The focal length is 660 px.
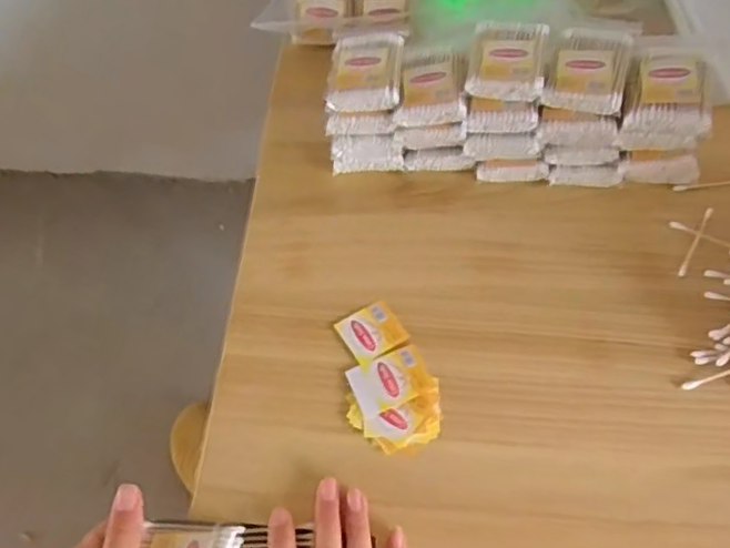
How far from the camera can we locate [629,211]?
53.3cm

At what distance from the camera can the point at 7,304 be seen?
111.0 centimetres

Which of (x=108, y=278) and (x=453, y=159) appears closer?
(x=453, y=159)

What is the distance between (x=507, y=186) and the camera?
1.789ft

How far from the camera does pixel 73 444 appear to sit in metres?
0.963

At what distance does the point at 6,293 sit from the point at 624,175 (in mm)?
1013

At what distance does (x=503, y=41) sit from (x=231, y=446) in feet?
1.214

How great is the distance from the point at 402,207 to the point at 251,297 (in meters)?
0.145

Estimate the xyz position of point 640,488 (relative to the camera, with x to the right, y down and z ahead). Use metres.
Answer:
(0.176, 0.137, 0.423)

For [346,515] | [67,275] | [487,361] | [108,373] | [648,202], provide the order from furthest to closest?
[67,275] > [108,373] > [648,202] > [487,361] > [346,515]

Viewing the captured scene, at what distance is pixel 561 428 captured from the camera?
1.452 ft

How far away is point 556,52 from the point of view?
1.713 ft

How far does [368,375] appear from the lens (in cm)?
46.7

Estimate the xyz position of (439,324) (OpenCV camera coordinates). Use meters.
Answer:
(0.055, 0.037, 0.491)

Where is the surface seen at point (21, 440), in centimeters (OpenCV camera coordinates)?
(-50.0, 24.3, 96.8)

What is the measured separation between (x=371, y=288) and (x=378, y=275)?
0.014 metres

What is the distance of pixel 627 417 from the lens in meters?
0.448

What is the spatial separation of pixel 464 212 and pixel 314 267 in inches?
5.11

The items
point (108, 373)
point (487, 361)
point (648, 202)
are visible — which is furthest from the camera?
point (108, 373)

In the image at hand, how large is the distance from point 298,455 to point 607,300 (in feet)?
0.821

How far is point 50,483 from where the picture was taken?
946 millimetres

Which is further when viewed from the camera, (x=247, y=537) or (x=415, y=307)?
(x=415, y=307)
